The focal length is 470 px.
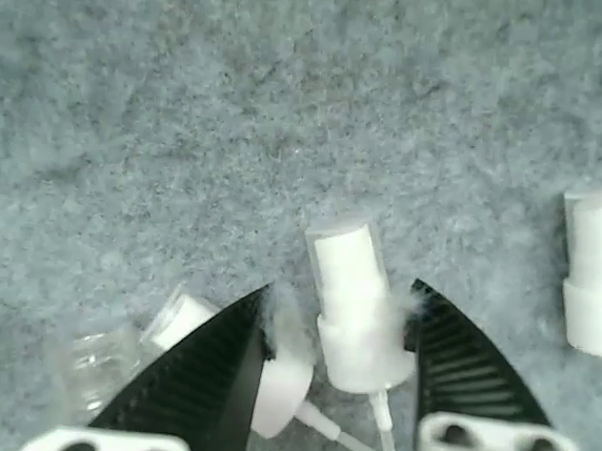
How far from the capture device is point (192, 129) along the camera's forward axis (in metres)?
0.119

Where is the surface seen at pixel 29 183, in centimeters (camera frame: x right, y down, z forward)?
(-6.9, -1.1, 12.0)

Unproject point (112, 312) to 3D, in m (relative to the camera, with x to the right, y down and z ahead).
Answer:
(-0.051, 0.024, 0.128)

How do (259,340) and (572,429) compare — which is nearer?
(259,340)

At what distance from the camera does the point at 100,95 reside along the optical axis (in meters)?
0.116

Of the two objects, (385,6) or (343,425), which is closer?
(385,6)

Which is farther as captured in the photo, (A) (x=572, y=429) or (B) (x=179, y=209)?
(A) (x=572, y=429)

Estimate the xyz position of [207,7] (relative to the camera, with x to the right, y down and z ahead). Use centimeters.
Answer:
(-2.2, -5.2, 11.4)

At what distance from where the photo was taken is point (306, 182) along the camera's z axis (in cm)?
12.4

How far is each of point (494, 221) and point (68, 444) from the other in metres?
0.110

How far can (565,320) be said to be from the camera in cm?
13.1

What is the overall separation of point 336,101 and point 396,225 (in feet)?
0.119

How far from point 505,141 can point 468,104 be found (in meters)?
0.014

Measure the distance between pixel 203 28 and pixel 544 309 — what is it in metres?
0.118

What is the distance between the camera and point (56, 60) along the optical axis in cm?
11.4

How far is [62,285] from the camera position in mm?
125

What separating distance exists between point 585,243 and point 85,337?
0.436ft

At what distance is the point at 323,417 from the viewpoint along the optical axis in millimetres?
138

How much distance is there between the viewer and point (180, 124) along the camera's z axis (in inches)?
4.69

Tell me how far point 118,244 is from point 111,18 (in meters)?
0.056

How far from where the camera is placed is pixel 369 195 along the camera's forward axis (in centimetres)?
12.6
